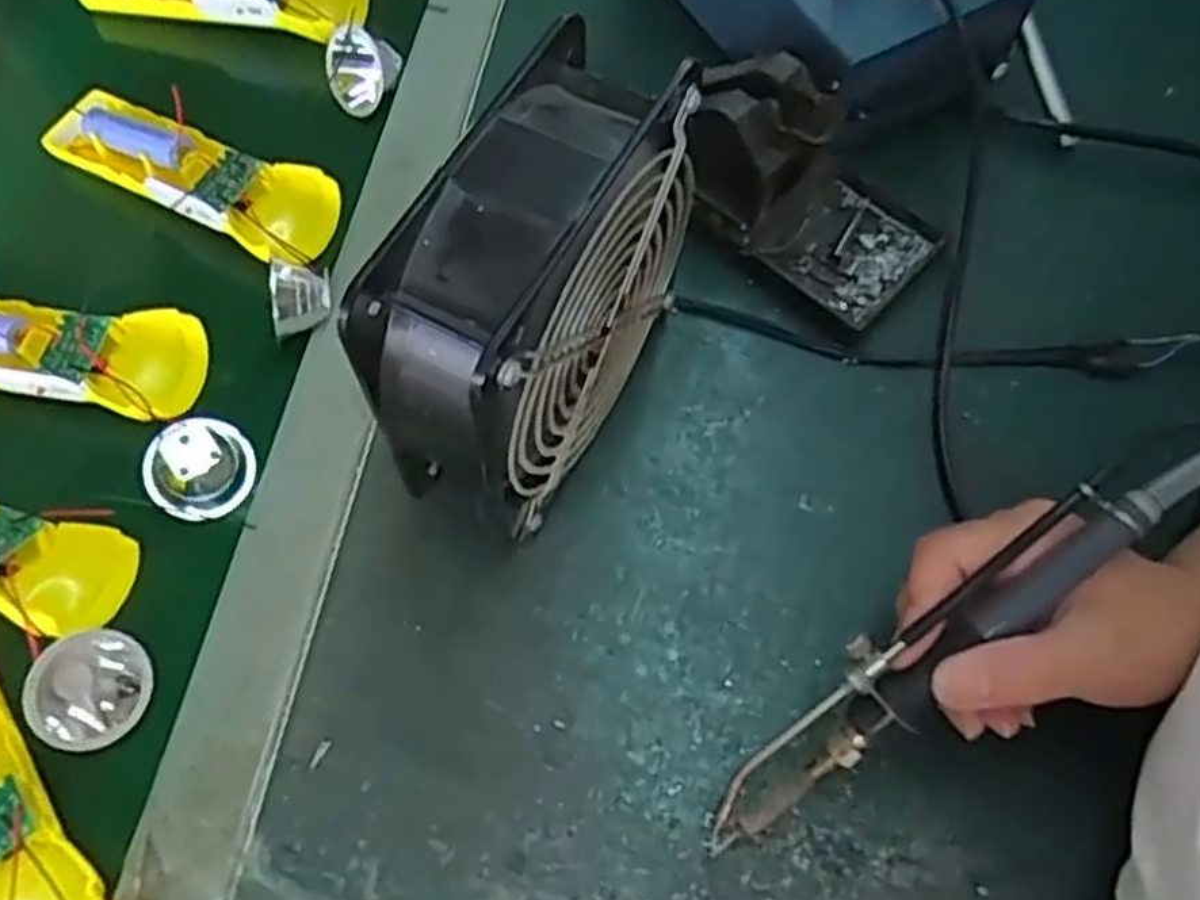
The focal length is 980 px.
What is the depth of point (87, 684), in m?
0.36
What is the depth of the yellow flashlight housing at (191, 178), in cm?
47.6
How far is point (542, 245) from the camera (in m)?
0.34
